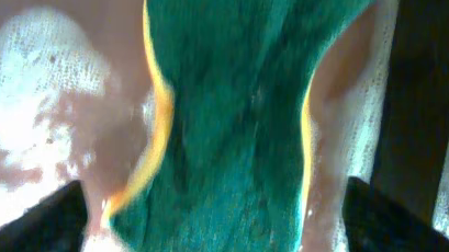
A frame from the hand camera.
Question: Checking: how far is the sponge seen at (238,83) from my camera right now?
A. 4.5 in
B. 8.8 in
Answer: A.

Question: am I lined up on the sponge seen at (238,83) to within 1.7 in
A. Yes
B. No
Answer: A.

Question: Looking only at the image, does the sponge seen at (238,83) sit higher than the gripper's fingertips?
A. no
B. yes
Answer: B.

